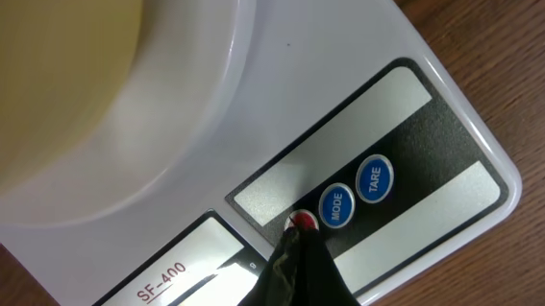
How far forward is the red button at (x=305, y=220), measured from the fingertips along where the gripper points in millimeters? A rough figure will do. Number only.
6
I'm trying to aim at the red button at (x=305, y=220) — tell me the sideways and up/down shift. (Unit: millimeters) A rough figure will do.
right by 0, then up by 4
